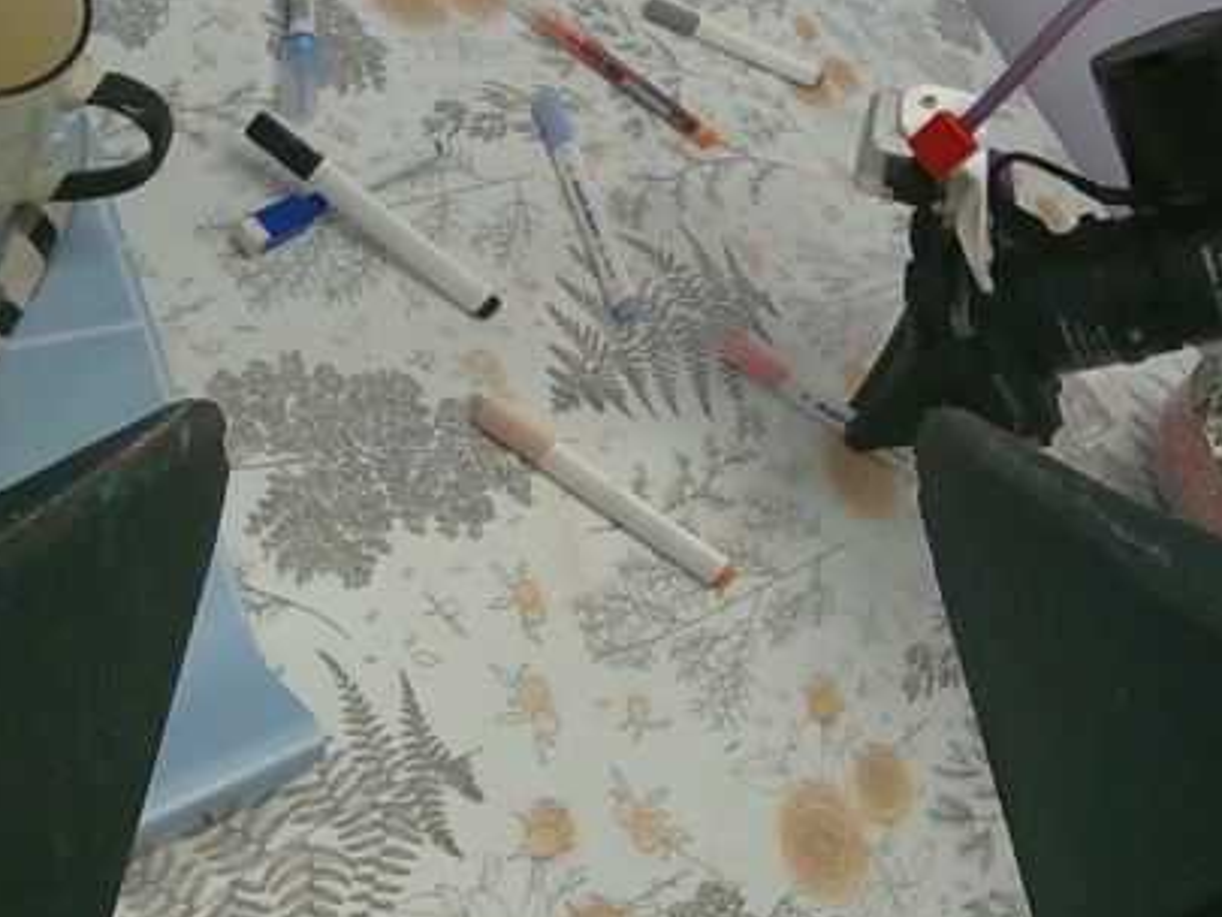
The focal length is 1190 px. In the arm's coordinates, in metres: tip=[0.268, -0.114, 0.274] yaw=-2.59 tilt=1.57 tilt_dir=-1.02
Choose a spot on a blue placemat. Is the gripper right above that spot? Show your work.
Blue placemat: at (82, 375)
Going straight down, the gripper lands at: (108, 867)
Offset right in the image: about -0.047 m
Offset up in the image: about 0.143 m
Image right, in the arm's axes = (cos(yaw), sin(yaw)) = (cos(-2.59), sin(-2.59)) = (-0.852, -0.524)
Image up, in the arm's axes = (-sin(yaw), cos(yaw)) = (0.524, -0.852)
Move = offset right * image right + offset up * image up = -0.047 * (-0.852, -0.524) + 0.143 * (0.524, -0.852) = (0.115, -0.097) m
New position = tip + move = (0.268, -0.114) + (0.115, -0.097) = (0.383, -0.211) m
Length of the move = sqrt(0.115^2 + (-0.097)^2) = 0.150 m
Lined up (within 0.02 m)? 0.150 >= 0.02, so no
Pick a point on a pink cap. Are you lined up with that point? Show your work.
Pink cap: at (761, 366)
Going straight down, the gripper lands at: (108, 867)
Offset right in the image: about 0.237 m
Offset up in the image: about 0.248 m
Image right, in the arm's axes = (cos(yaw), sin(yaw)) = (cos(-2.59), sin(-2.59)) = (-0.852, -0.524)
Image up, in the arm's axes = (-sin(yaw), cos(yaw)) = (0.524, -0.852)
Move = offset right * image right + offset up * image up = 0.237 * (-0.852, -0.524) + 0.248 * (0.524, -0.852) = (-0.072, -0.335) m
New position = tip + move = (0.268, -0.114) + (-0.072, -0.335) = (0.196, -0.449) m
Length of the move = sqrt((-0.072)^2 + (-0.335)^2) = 0.343 m
Lined up (within 0.02 m)? 0.343 >= 0.02, so no
